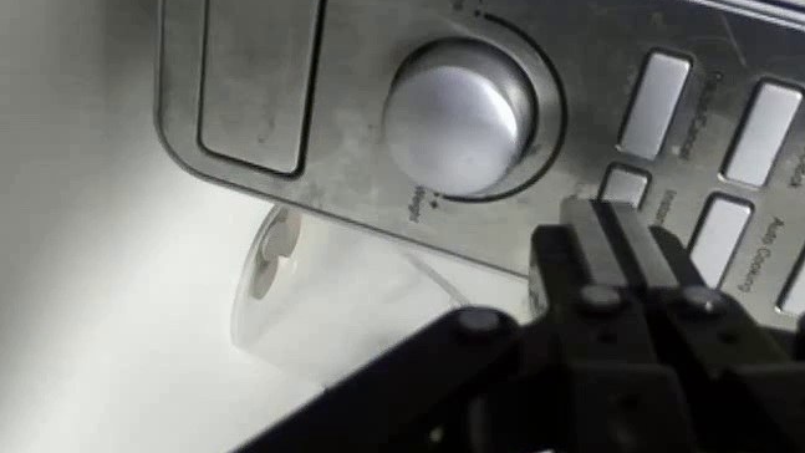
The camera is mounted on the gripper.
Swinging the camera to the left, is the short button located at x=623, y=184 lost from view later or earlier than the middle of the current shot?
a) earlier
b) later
a
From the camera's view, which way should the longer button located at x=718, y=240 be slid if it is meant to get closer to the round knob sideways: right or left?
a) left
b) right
a
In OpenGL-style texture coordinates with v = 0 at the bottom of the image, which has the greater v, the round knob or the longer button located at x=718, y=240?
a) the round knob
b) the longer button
a
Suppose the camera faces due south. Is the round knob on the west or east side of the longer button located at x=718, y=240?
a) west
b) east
b
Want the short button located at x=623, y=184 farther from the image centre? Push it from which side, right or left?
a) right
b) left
b
